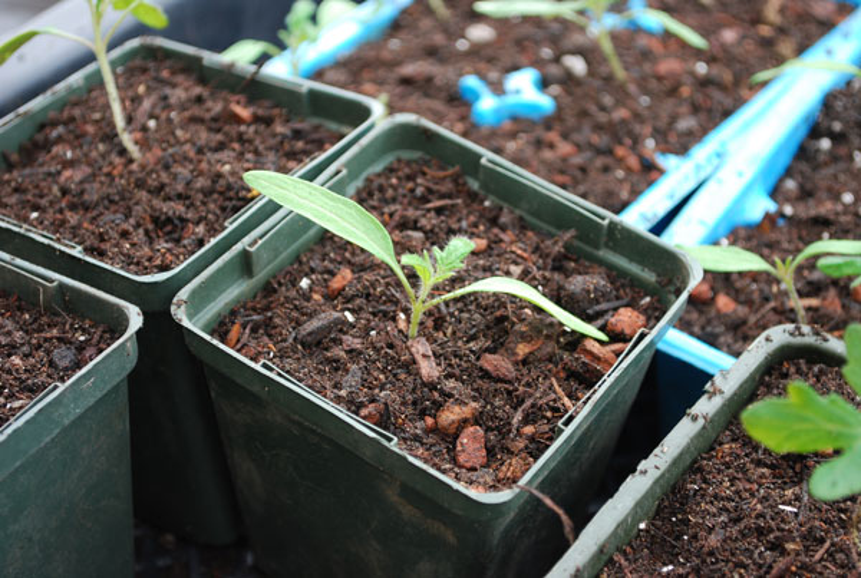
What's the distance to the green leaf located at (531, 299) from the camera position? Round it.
0.21m
